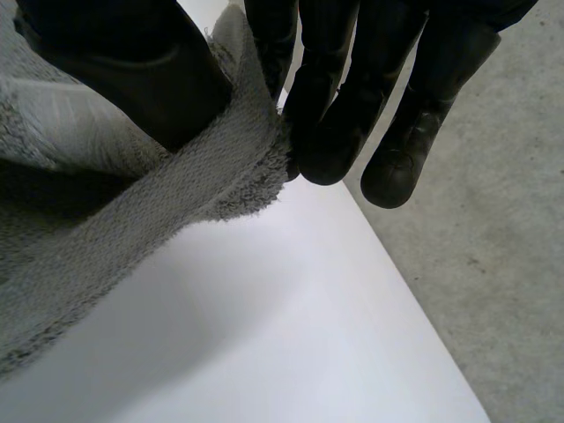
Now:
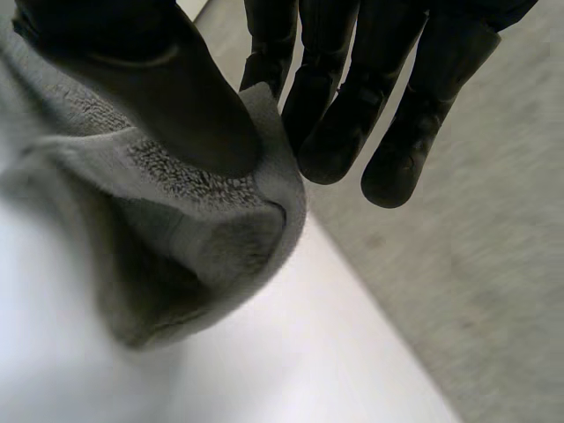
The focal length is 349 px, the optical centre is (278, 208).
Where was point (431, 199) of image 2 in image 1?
[453, 119]
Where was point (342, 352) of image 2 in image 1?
[333, 286]
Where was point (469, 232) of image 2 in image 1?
[492, 160]
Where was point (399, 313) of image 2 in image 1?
[400, 245]
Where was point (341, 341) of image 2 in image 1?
[333, 275]
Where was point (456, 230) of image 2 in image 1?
[477, 157]
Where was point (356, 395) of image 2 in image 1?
[344, 333]
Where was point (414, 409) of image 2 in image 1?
[405, 344]
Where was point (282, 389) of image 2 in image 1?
[260, 330]
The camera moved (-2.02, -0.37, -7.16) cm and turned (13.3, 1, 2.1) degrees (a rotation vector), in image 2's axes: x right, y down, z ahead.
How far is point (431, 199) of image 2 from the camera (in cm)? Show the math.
Match in image 1: (453, 119)
Lens distortion: small
Without the rotation = (453, 119) rotated by (-13.3, -1, -2.1) degrees = (438, 196)
Parallax in x = 438 - 431 = 7 px, too small to triangulate
Depth ≈ 60.9 cm
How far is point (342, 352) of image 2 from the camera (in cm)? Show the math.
Match in image 1: (333, 286)
Lens distortion: small
Without the rotation = (333, 286) rotated by (-13.3, -1, -2.1) degrees = (336, 375)
Parallax in y = 375 - 352 = 23 px
Pixels from centre = 375 - 208 = 167 px
Depth = (focal length × move down - pixels from centre × move ahead) / parallax = (349 × (-0.37) - 167 × (-7.16)) / 23 = (-129.13 - (-1195.72)) / 23 = 1066.59 / 23 = 46.4 cm
